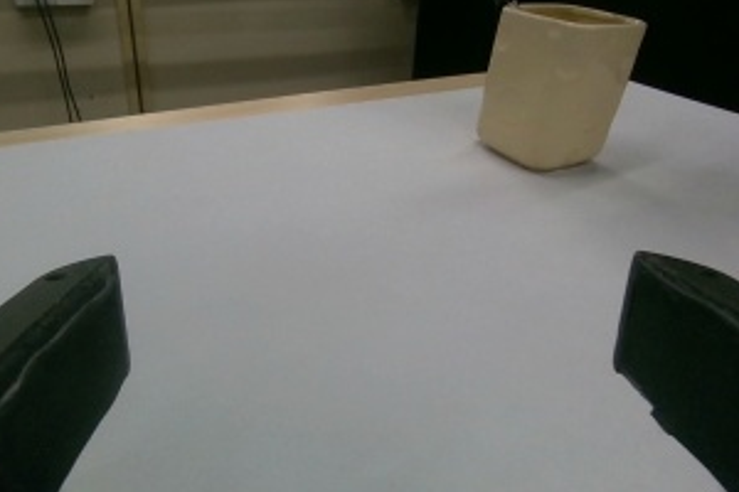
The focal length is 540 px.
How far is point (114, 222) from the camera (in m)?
0.32
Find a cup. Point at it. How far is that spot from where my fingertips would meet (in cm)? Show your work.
Where the fingertips would meet: at (364, 277), depth ≈ 11.4 cm
Cup: at (560, 84), depth ≈ 37.0 cm
Forward = object depth − fingertip depth = 37.0 − 11.4 = 25.6 cm
Right of the fingertips ≈ 15.9 cm
Down from the fingertips ≈ -11.7 cm
Total distance = √(forward² + right² + down²) = √(25.6² + 15.9² + (-11.7)²) = 32.3 cm
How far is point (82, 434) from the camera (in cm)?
7.5
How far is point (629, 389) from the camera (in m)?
0.23
